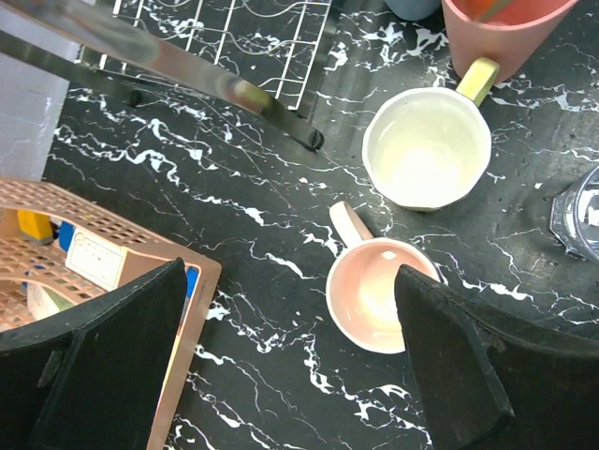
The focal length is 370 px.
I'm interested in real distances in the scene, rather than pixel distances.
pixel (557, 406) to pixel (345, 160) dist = 33.8 cm.
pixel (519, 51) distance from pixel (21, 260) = 55.2 cm.
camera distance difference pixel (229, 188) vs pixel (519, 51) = 18.2 cm.
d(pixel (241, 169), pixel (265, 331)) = 18.6 cm.
